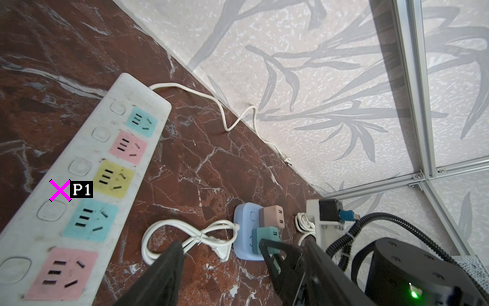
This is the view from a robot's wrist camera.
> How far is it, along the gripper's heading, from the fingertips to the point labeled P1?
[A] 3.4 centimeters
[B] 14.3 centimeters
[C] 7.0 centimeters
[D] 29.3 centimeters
[C]
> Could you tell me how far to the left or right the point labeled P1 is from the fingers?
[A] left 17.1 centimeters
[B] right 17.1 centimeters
[A]
